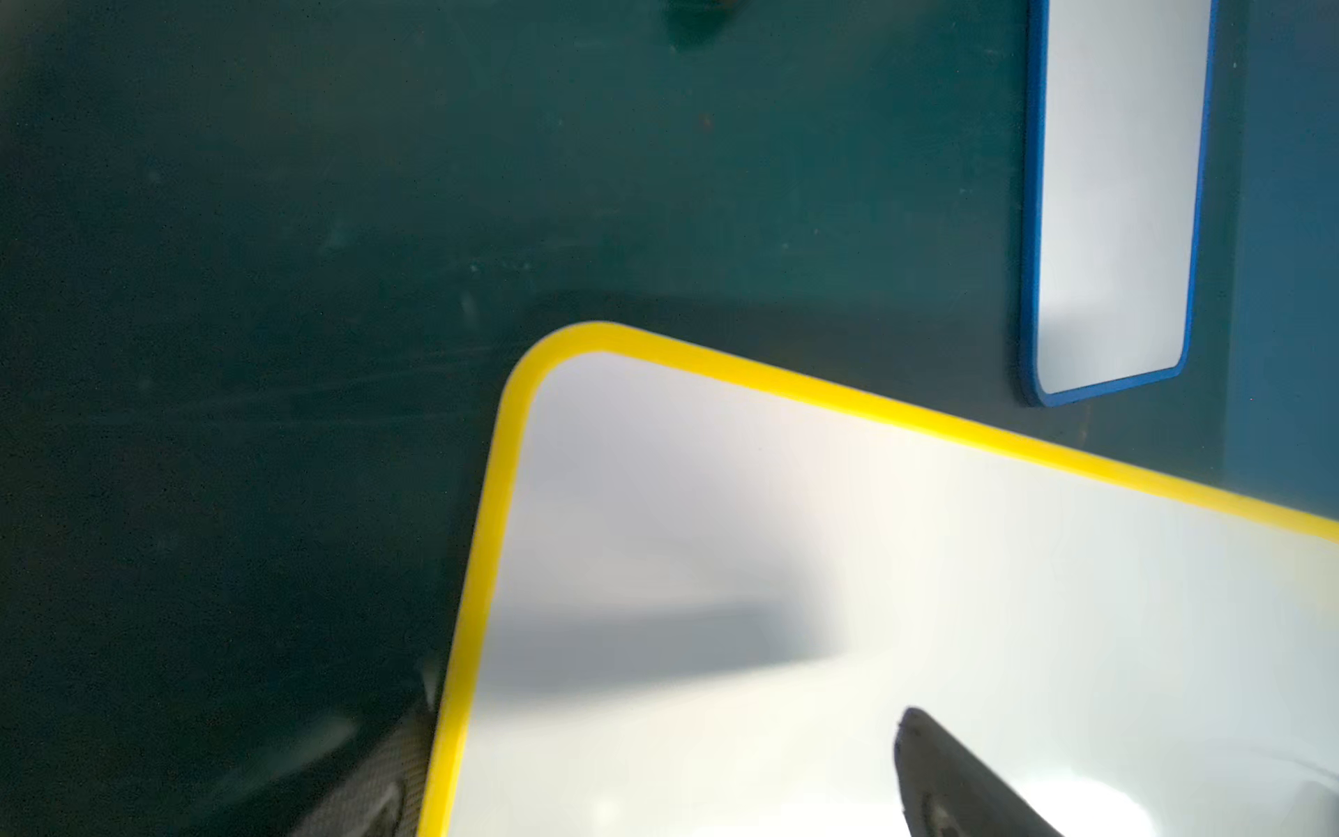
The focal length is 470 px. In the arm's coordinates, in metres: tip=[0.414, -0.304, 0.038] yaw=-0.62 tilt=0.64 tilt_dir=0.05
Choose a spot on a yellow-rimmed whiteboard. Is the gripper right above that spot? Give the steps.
Yellow-rimmed whiteboard: pixel (662, 553)
Where the gripper would land: (614, 649)
Gap right in the image ≈ 0.012 m
Gap up in the image ≈ 0.021 m
Image right, in the arm's axes = (cos(yaw), sin(yaw)) = (cos(-0.62), sin(-0.62)) = (0.814, -0.581)
Image up, in the arm's axes = (-sin(yaw), cos(yaw)) = (0.581, 0.814)
Move = gap right × image right + gap up × image up = 0.012 × (0.814, -0.581) + 0.021 × (0.581, 0.814) = (0.022, 0.010) m
Target = tip + move = (0.414, -0.304) + (0.022, 0.010) = (0.436, -0.294) m
Length of the move = √(0.022² + 0.010²) = 0.024 m
Lined up (within 0.02 m)? 0.024 ≥ 0.02, so no
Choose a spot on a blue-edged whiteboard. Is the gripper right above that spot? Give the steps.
Blue-edged whiteboard: pixel (1118, 74)
Where the gripper would land: (614, 649)
Gap right in the image ≈ 0.248 m
Gap up in the image ≈ 0.194 m
Image right, in the arm's axes = (cos(yaw), sin(yaw)) = (cos(-0.62), sin(-0.62)) = (0.814, -0.581)
Image up, in the arm's axes = (-sin(yaw), cos(yaw)) = (0.581, 0.814)
Move = gap right × image right + gap up × image up = 0.248 × (0.814, -0.581) + 0.194 × (0.581, 0.814) = (0.315, 0.014) m
Target = tip + move = (0.414, -0.304) + (0.315, 0.014) = (0.729, -0.290) m
Length of the move = √(0.315² + 0.014²) = 0.315 m
Lined up (within 0.02 m)? 0.315 ≥ 0.02, so no
